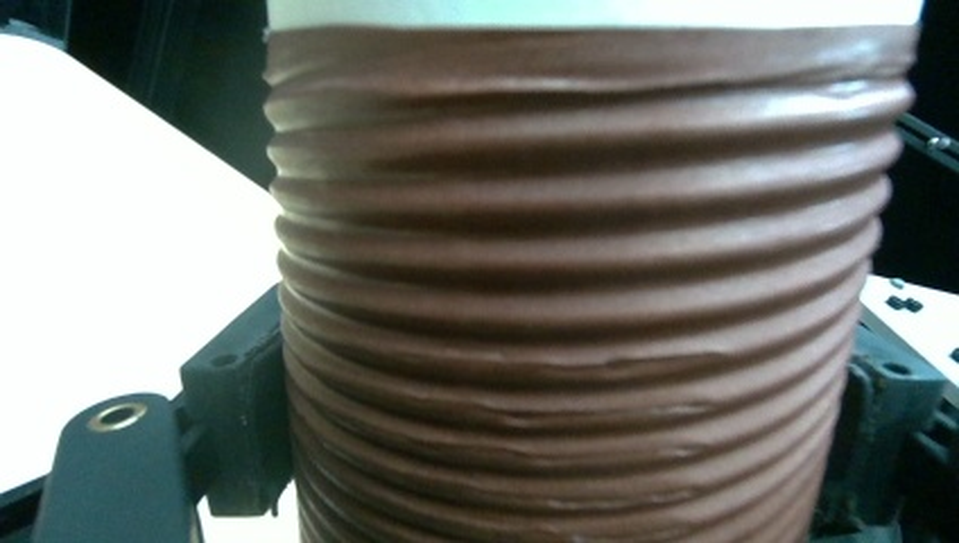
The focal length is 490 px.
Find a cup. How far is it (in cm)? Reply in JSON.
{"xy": [577, 281], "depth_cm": 4.6}
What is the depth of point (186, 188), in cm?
36.2
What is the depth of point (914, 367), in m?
0.068
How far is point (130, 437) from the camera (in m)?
0.062
